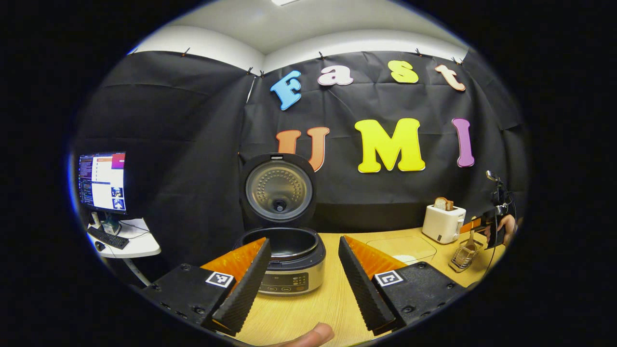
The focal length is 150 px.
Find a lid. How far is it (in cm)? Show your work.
Pixel: (277, 188)
Edge pixels: (240, 190), (314, 189)
Size in the image = sqrt((314 - 240)^2 + (190 - 189)^2) = 74 px
Real size: about 21.1 cm
Depth = focal length * real size / size in the image = 150 * 21.1 / 74 = 42.8 cm
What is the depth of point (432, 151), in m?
0.52
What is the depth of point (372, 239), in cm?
57.1
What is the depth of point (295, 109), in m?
0.84
